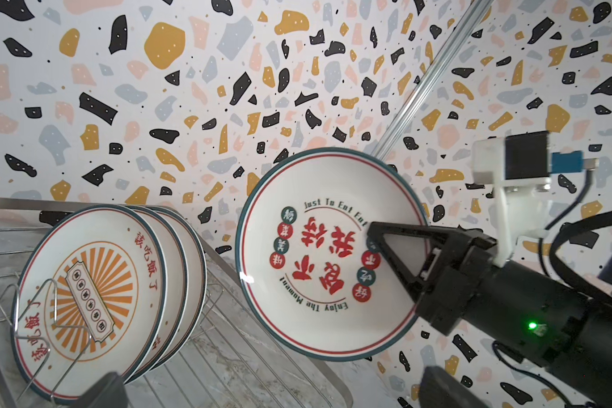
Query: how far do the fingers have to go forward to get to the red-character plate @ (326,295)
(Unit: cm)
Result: 18.5cm
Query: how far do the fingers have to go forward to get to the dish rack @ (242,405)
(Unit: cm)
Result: 20.8cm
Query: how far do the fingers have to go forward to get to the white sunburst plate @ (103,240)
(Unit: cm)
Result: 22.0cm
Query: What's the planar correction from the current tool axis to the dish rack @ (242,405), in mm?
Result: left 38mm and down 324mm
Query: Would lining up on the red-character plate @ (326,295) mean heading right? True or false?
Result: true
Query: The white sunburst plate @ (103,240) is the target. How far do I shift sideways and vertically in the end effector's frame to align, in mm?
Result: left 178mm and down 77mm
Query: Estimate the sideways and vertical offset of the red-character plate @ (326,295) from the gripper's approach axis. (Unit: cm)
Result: right 6.0cm and down 12.1cm
